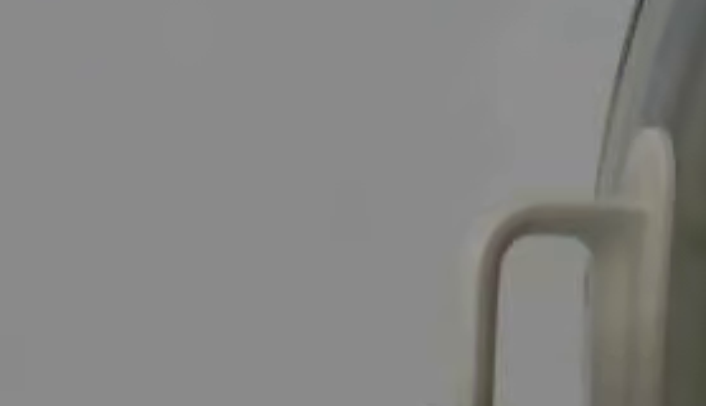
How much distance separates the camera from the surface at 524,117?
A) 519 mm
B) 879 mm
A) 519 mm
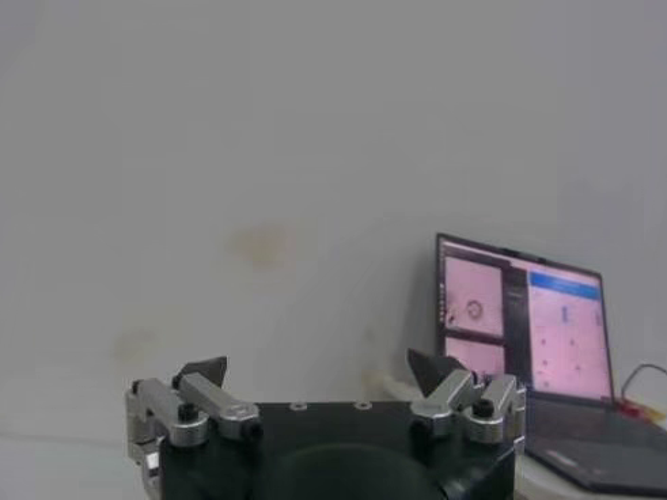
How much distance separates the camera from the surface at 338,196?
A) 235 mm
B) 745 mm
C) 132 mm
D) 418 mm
B) 745 mm
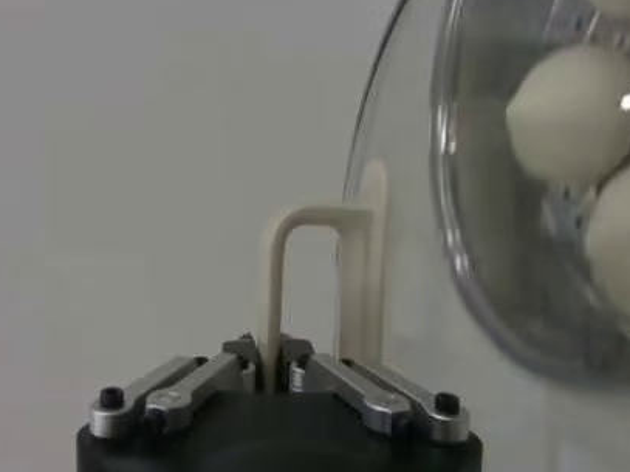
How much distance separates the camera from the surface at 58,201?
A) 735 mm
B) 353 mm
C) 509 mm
C) 509 mm
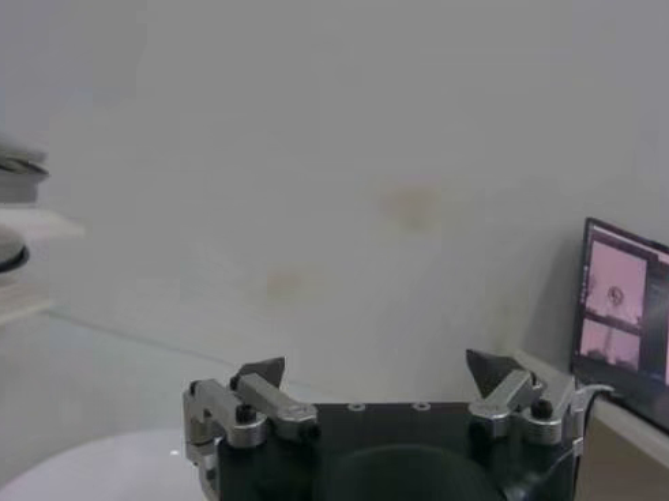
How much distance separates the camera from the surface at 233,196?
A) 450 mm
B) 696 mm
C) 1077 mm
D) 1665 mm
B) 696 mm
